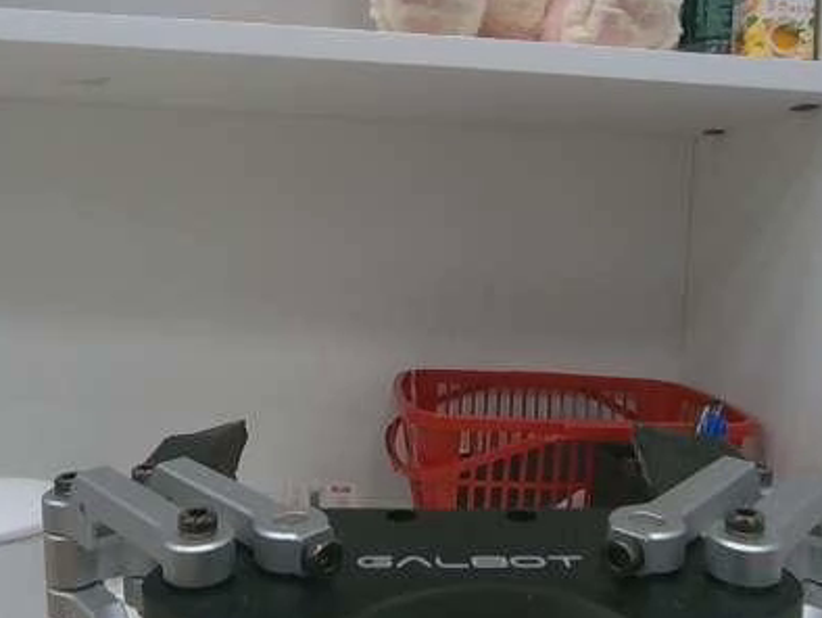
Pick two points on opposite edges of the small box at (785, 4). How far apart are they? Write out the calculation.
Actual size ≈ 4.9 cm
Opposite edges: (736, 2), (817, 6)
Size in the image = √((817 - 736)² + (6 - 2)²) = 81 px
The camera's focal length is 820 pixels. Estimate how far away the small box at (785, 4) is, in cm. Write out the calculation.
Distance from the camera = focal length × actual size / size in the image = 820 × 4.9 / 81 = 49.6 cm
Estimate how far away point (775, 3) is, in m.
0.517
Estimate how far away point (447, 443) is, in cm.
53.4
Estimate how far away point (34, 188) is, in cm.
68.8
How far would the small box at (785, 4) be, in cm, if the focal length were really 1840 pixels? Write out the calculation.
Distance from the camera = focal length × actual size / size in the image = 1840 × 4.9 / 81 = 111.3 cm
